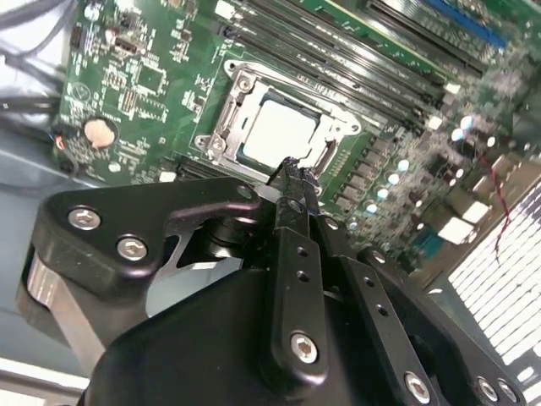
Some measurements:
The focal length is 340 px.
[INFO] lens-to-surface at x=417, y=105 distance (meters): 0.225
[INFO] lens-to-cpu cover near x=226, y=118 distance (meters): 0.225
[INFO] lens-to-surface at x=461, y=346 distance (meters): 0.087
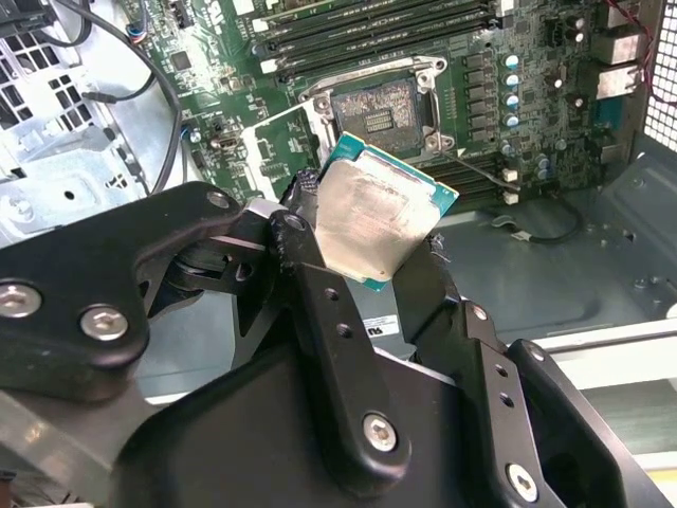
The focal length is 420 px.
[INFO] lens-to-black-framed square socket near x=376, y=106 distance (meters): 0.293
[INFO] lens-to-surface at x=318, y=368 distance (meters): 0.070
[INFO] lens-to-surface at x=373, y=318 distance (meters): 0.277
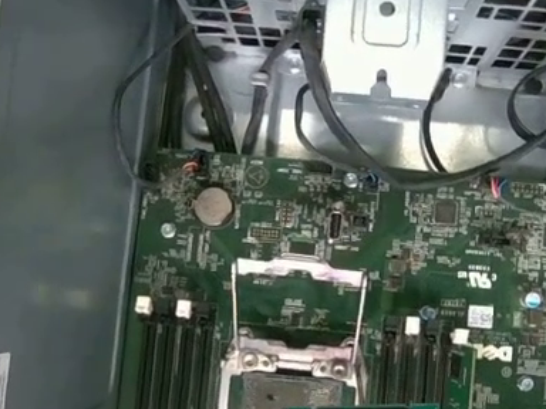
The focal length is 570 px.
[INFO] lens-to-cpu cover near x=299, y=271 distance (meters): 0.296
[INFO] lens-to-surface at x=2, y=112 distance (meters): 0.190
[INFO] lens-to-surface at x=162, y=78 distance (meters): 0.332
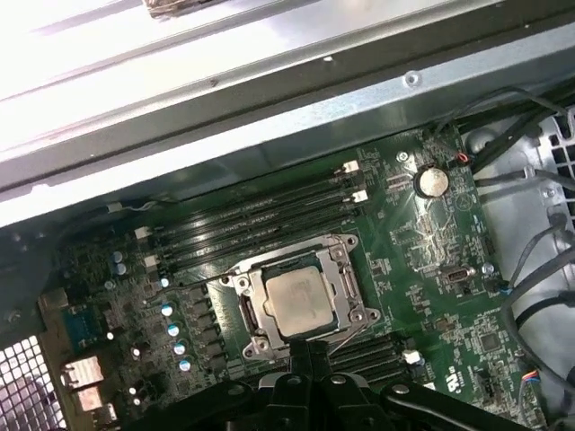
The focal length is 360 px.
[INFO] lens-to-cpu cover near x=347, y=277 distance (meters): 0.248
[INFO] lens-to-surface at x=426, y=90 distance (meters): 0.104
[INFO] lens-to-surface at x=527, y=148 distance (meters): 0.267
